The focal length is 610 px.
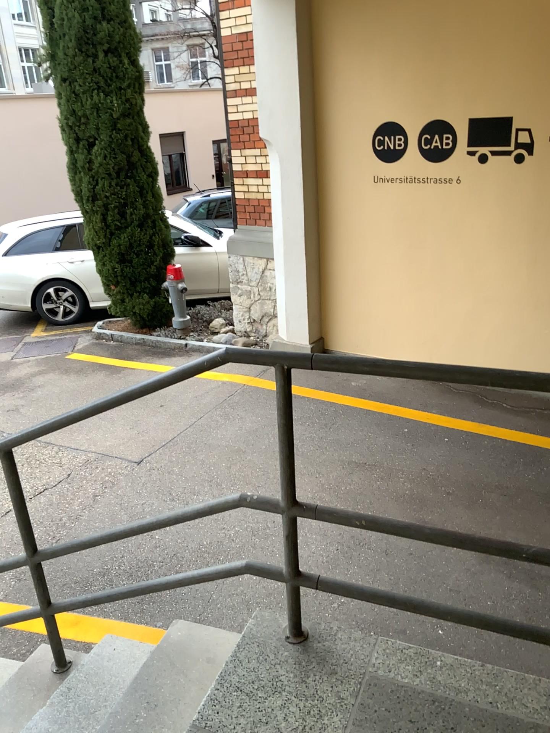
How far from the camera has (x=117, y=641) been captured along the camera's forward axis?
223 centimetres

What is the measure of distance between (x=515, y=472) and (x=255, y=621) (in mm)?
2762

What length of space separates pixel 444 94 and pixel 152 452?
11.9 feet

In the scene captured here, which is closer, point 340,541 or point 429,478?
point 340,541

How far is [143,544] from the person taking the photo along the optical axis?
358 cm

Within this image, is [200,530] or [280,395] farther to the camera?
[200,530]

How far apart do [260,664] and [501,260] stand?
13.0 feet

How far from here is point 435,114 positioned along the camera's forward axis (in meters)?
4.86

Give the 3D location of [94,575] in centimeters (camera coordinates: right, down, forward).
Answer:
(-101, 122, 341)

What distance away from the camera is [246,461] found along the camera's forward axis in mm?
4566

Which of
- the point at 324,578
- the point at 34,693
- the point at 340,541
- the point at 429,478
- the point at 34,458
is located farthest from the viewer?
the point at 34,458

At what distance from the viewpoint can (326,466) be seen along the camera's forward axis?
4.43 m

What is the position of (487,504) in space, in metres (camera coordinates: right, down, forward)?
(1.34, 0.92, 3.82)

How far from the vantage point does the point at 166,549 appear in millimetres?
3547

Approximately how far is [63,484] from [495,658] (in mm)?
3066

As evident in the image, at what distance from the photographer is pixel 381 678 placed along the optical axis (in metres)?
1.70

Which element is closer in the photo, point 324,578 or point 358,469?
point 324,578

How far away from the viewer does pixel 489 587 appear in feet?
10.3

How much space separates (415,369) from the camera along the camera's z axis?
1.34 metres

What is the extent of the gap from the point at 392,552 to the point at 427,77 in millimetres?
3640

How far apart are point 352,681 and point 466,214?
4.10 m

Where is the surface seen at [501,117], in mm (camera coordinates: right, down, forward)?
(1701, -1804, 4539)

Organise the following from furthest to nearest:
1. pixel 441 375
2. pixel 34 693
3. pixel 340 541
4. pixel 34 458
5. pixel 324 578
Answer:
pixel 34 458 → pixel 340 541 → pixel 34 693 → pixel 324 578 → pixel 441 375
